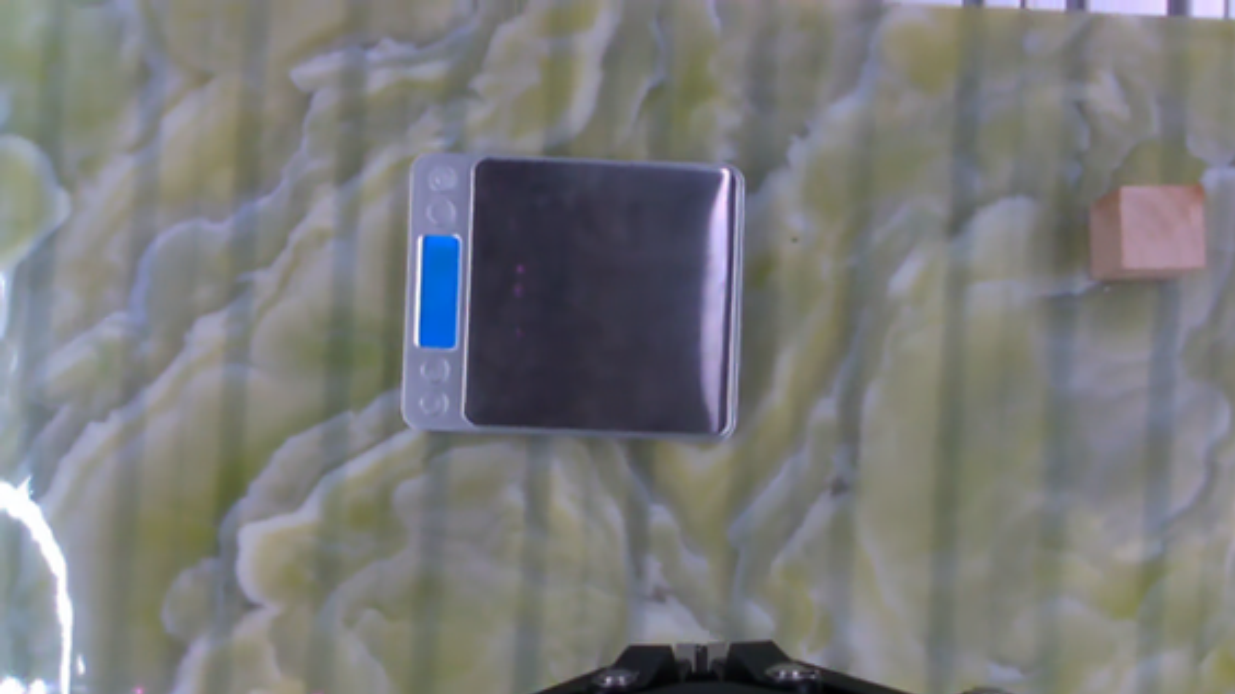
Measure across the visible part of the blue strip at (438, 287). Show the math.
True span ≈ 4.2 cm
Opposite edges: (436, 346), (441, 237)
Span in the image = √((441 - 436)² + (346 - 237)²) = 109 px
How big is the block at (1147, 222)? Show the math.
True span ≈ 3.3 cm
Opposite edges: (1146, 186), (1149, 278)
Span in the image = √((1149 - 1146)² + (278 - 186)²) = 92 px
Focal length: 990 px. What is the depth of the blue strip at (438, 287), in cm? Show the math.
Depth = focal length · true span / span in the image = 990 · 4.2 / 109 = 38.1 cm
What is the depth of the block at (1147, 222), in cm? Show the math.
Depth = focal length · true span / span in the image = 990 · 3.3 / 92 = 35.5 cm
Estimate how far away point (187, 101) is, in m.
0.39
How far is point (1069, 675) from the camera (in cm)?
38.6
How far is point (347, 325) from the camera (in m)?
0.39
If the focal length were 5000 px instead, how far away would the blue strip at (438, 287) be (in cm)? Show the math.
Depth = focal length · true span / span in the image = 5000 · 4.2 / 109 = 192.7 cm
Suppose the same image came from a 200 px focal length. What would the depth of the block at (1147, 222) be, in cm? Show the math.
Depth = focal length · true span / span in the image = 200 · 3.3 / 92 = 7.2 cm
